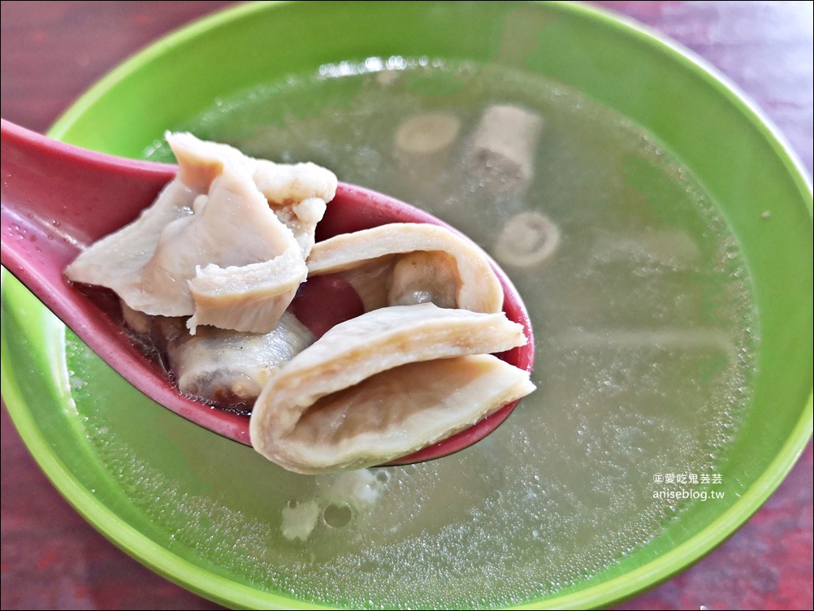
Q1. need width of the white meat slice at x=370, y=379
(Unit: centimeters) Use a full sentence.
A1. To fit around the white meat slice at x=370, y=379, the fingers should spread 2 centimetres.

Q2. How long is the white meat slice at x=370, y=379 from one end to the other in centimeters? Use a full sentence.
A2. The longest visible dimension of the white meat slice at x=370, y=379 is 4 centimetres.

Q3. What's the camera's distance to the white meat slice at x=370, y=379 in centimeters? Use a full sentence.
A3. The white meat slice at x=370, y=379 sits 15 centimetres from the camera.

